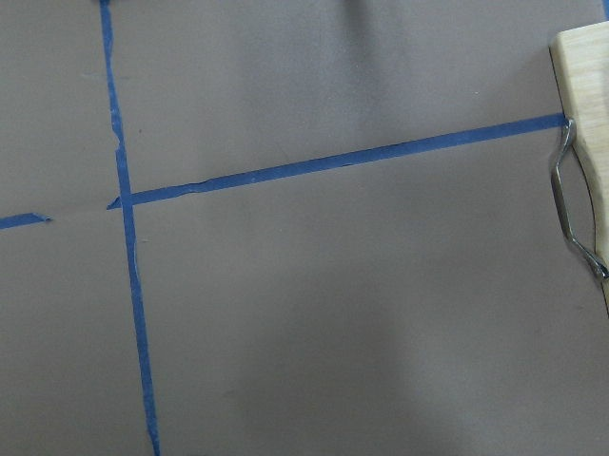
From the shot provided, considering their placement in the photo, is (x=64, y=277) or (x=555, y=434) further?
(x=64, y=277)

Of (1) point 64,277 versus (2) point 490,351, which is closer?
(2) point 490,351

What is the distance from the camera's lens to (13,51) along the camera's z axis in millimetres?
407

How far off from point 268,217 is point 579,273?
238mm

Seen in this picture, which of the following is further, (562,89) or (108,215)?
(108,215)

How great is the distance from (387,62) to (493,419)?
11.26 inches

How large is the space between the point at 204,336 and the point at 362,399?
0.137 metres

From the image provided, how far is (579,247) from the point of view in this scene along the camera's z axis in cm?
32.0

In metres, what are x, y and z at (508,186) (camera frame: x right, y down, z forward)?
(0.153, -0.030, 0.333)

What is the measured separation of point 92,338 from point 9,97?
0.774ft

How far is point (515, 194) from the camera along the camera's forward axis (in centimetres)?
33.2

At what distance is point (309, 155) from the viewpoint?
0.358 metres

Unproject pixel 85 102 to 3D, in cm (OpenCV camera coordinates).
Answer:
(-19.7, -11.1, 39.2)

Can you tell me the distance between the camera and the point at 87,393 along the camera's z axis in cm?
37.7

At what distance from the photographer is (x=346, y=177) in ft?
1.156

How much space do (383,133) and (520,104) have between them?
105 millimetres

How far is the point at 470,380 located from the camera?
33.0 centimetres

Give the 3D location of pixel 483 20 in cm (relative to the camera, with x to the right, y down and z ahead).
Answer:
(13.9, -16.1, 34.2)

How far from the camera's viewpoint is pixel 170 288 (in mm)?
370

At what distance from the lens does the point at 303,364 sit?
0.350 meters

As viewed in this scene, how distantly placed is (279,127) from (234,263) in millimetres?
118
